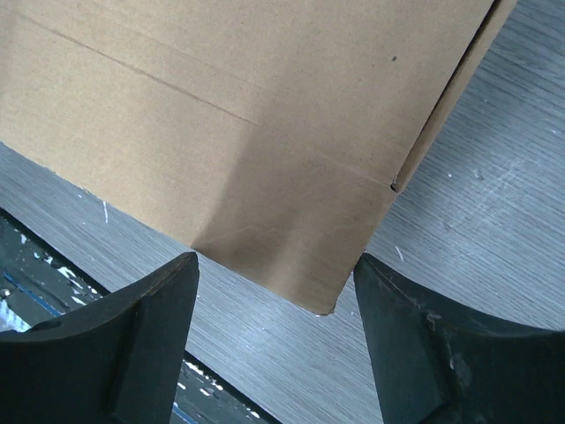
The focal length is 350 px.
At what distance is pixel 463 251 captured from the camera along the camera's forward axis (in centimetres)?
18.4

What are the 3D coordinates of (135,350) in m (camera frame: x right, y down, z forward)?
(-0.036, 0.034, 0.087)

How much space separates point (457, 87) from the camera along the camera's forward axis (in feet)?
0.358

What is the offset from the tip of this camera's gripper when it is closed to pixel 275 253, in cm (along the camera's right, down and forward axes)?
(0.1, -0.3, -1.2)

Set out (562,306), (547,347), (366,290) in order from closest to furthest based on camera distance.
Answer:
(547,347) → (366,290) → (562,306)

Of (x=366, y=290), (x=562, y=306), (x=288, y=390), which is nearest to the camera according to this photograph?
(x=366, y=290)

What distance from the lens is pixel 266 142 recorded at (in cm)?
12.6

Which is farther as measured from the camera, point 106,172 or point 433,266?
point 433,266

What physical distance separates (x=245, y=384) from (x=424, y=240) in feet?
0.598

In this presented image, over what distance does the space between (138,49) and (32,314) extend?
338mm

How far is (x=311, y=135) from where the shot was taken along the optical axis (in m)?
0.121

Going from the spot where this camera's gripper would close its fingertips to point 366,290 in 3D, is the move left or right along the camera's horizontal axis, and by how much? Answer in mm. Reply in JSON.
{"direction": "right", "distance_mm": 35}

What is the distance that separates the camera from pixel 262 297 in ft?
0.794

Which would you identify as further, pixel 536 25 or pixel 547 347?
pixel 536 25

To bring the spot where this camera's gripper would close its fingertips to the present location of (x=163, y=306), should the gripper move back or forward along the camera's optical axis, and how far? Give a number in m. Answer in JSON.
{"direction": "back", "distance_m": 0.042}

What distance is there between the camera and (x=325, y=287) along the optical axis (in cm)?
13.6

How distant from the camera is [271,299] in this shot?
24.0cm

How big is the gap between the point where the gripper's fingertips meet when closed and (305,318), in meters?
0.102

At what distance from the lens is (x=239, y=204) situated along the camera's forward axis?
0.135 m

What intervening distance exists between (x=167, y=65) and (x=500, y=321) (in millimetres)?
131

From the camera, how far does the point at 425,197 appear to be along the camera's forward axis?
18.3cm

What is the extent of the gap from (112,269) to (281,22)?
0.249m

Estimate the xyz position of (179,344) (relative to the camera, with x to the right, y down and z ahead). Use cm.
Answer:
(-3.5, 4.6, 12.3)

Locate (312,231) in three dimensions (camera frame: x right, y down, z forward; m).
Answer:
(0.013, 0.006, 0.131)

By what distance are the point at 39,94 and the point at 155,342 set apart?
121 millimetres

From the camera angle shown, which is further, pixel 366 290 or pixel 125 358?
pixel 366 290
